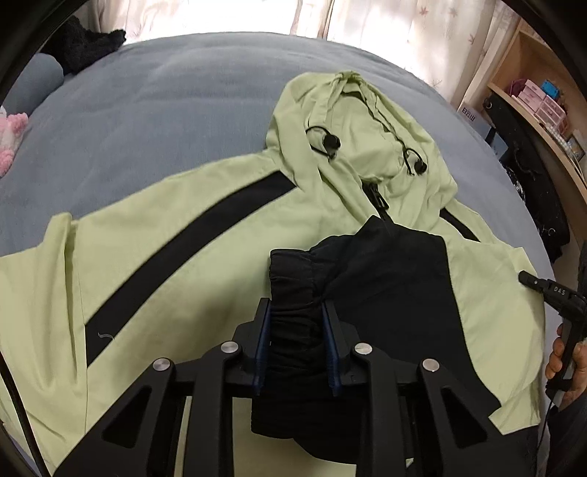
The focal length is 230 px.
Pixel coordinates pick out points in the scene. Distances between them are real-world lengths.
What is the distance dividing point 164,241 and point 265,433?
0.14m

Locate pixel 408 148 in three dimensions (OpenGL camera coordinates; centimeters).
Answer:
(14.1, 12.2, -22.7)

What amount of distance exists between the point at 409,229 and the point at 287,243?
0.12 metres

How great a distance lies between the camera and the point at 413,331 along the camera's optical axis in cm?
13.8

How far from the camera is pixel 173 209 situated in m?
0.15

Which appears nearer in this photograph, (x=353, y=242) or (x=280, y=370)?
(x=280, y=370)

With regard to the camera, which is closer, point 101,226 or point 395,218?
point 101,226

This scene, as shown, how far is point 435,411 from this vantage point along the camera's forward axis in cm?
4.3

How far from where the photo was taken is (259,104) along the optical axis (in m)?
0.25

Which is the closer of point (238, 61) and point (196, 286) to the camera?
point (196, 286)

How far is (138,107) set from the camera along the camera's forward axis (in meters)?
0.22

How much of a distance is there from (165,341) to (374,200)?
0.684 ft

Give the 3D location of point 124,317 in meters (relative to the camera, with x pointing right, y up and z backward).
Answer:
(-0.105, -0.043, -0.108)

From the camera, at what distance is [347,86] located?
298 millimetres

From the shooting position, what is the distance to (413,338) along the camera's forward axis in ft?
0.45

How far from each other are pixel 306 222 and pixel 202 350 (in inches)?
4.42

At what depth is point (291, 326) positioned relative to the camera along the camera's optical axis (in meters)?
0.12

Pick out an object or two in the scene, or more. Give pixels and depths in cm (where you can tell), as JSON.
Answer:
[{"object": "black elastic sleeve cuff", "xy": [294, 279], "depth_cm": 13.3}, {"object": "wooden shelf", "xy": [517, 60]}, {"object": "black fuzzy garment", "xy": [88, 42]}, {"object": "light green hooded jacket", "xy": [220, 220], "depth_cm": 15.3}, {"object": "grey-blue bed", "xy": [165, 92], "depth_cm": 24.4}]
